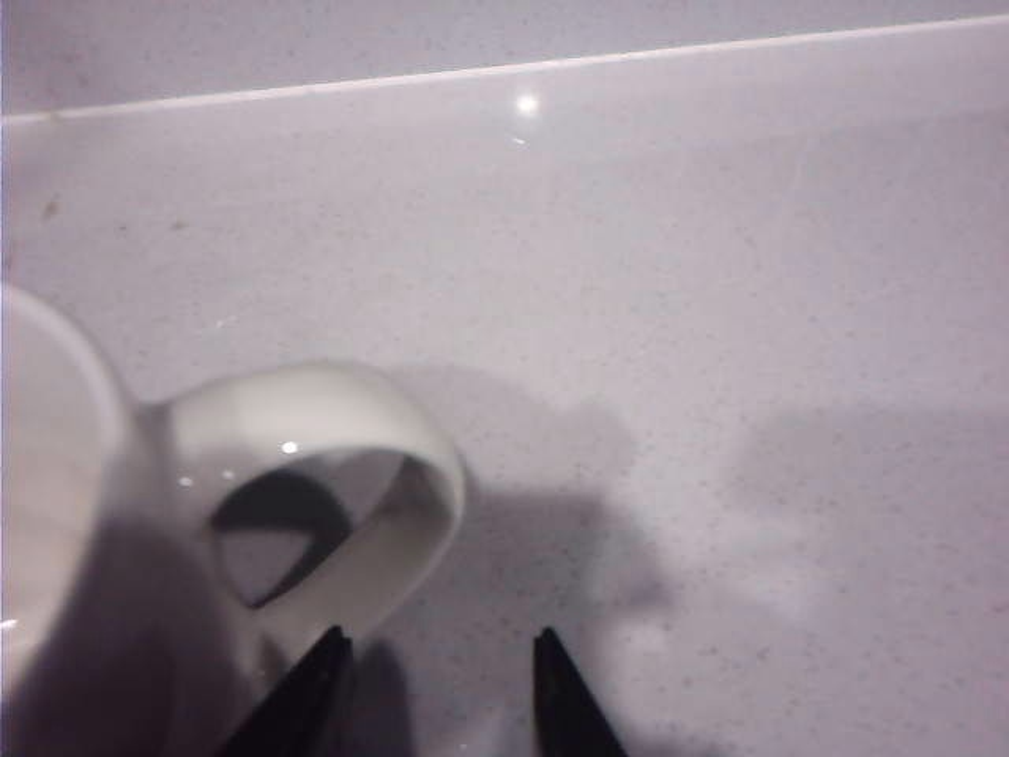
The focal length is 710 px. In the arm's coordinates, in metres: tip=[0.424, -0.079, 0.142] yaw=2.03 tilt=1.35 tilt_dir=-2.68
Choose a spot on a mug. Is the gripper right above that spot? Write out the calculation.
Mug: pixel (96, 538)
Spot straight below the gripper: below the picture
Offset right in the picture ≈ -0.033 m
Offset up in the picture ≈ -0.004 m
Picture right, in the arm's axes = (cos(yaw), sin(yaw)) = (cos(2.03), sin(2.03)) = (-0.443, 0.896)
Picture up, in the arm's axes = (-sin(yaw), cos(yaw)) = (-0.896, -0.443)
Move = offset right * picture right + offset up * picture up = -0.033 * (-0.443, 0.896) + (-0.004) * (-0.896, -0.443) = (0.018, -0.028) m
Goal = tip + move = (0.424, -0.079) + (0.018, -0.028) = (0.442, -0.107) m
Length of the move = sqrt(0.018^2 + (-0.028)^2) = 0.033 m
Lined up (within 0.02 m)? 0.033 >= 0.02, so no
